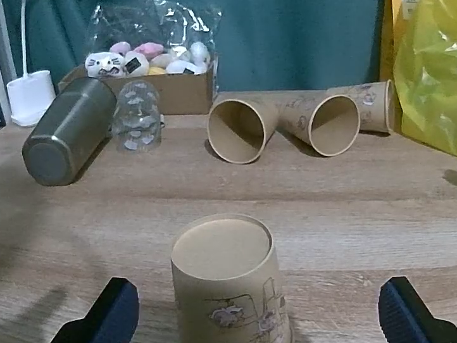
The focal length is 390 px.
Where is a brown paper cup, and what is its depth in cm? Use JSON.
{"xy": [228, 300], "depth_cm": 17.4}
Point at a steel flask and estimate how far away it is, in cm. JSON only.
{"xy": [67, 138], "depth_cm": 39.0}
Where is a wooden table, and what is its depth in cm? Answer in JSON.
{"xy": [359, 205], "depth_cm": 35.0}
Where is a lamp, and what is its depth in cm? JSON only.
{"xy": [32, 98], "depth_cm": 60.3}
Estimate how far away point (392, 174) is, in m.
0.396
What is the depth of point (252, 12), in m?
0.625
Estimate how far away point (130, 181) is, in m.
0.415
